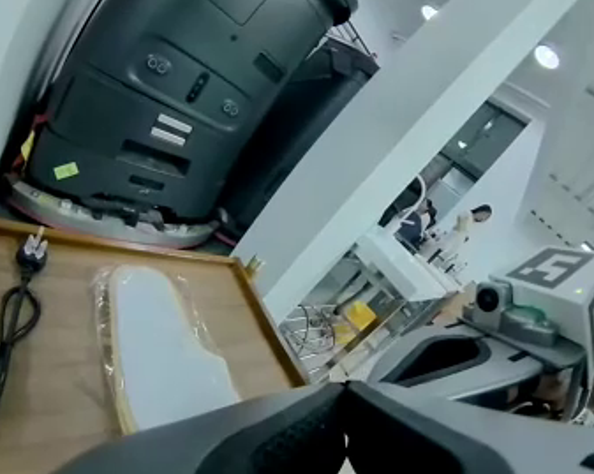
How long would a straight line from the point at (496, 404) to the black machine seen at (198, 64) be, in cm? 81.0 cm
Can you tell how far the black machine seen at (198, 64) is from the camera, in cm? 60.5 cm
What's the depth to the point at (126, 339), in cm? 22.6 cm
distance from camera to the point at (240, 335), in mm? 356 mm
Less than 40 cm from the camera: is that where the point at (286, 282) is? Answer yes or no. no
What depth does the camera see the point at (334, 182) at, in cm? 75.2 cm
